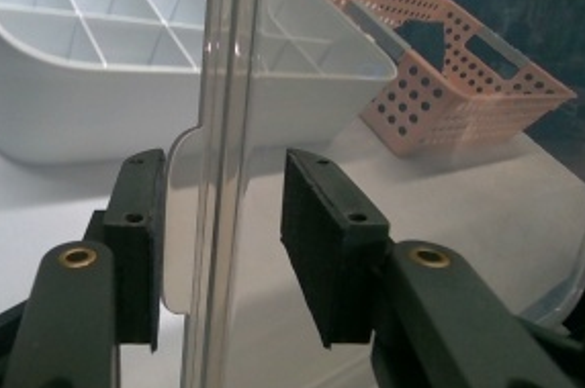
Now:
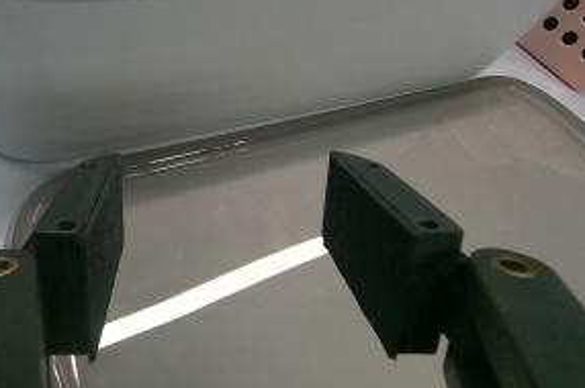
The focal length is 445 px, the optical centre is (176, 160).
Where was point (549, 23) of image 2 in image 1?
[380, 108]
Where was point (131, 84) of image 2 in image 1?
[104, 122]
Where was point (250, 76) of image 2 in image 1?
[175, 124]
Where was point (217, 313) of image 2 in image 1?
hidden
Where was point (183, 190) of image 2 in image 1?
hidden
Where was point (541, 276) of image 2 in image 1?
on the gripper
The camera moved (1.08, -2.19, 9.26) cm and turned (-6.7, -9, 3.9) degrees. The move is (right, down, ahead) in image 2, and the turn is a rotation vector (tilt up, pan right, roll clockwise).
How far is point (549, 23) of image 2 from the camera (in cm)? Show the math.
Match in image 1: (380, 108)
Lens distortion: small
Without the rotation = (380, 108) rotated by (6.7, 9, -3.9) degrees = (472, 29)
Shift in x = 472 - 549 = -77 px
Pixels from centre = 472 - 176 = 296 px
Depth = (focal length * move right - pixels from centre * move ahead) / shift = (445 * 1.08 - 296 * 9.26) / (-77) = (480.6 - 2740.96) / (-77) = -2260.36 / (-77) = 29.4 cm
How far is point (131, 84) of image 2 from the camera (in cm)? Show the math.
Match in image 1: (104, 122)
Lens distortion: small
Without the rotation = (104, 122) rotated by (6.7, 9, -3.9) degrees = (170, 72)
Shift in x = 170 - 131 = 39 px
Pixels from centre = 170 - 176 = -6 px
Depth = (focal length * move right - pixels from centre * move ahead) / shift = (445 * 1.08 - (-6) * 9.26) / 39 = (480.6 - (-55.56)) / 39 = 536.16 / 39 = 13.7 cm
